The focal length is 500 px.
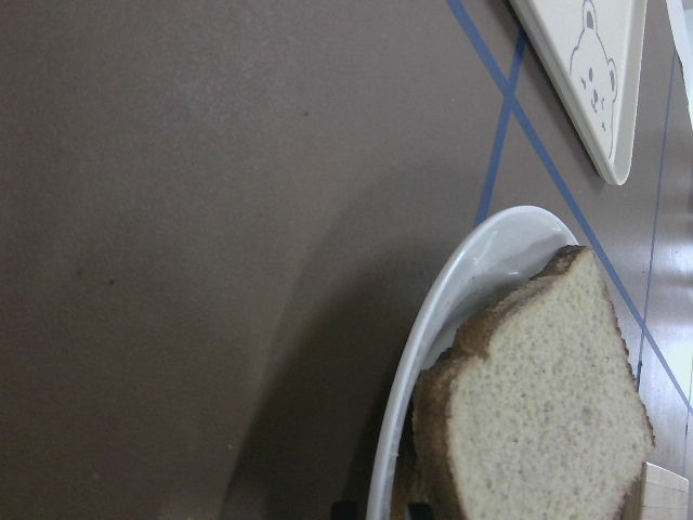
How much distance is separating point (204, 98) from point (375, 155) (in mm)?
74

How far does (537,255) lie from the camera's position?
0.732 ft

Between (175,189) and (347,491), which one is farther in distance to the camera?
(347,491)

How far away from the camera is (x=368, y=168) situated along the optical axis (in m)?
0.187

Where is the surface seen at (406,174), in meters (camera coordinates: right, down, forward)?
(0.025, -0.036, 0.206)

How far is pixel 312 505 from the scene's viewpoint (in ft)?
0.555

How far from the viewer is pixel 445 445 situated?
0.144m

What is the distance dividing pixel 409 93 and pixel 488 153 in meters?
0.073

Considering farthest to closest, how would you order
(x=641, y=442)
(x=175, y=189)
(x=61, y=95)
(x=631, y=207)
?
1. (x=631, y=207)
2. (x=641, y=442)
3. (x=175, y=189)
4. (x=61, y=95)

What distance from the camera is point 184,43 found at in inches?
5.12

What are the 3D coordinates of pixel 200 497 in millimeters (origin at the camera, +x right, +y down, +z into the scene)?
(-40, 64, 137)

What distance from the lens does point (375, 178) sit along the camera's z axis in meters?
0.191

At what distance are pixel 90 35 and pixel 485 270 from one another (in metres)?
0.158

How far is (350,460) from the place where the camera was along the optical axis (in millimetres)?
183

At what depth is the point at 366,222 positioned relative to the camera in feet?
0.614

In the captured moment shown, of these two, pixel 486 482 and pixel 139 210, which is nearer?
pixel 139 210

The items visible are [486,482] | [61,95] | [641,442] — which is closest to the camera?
[61,95]

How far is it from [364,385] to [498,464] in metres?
0.054

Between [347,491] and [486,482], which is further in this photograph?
[347,491]

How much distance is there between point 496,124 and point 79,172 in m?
0.214

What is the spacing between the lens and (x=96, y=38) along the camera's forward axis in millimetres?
114

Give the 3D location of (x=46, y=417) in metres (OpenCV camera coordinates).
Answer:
(-0.065, 0.033, 0.108)

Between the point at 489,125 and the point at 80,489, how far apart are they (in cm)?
23.4
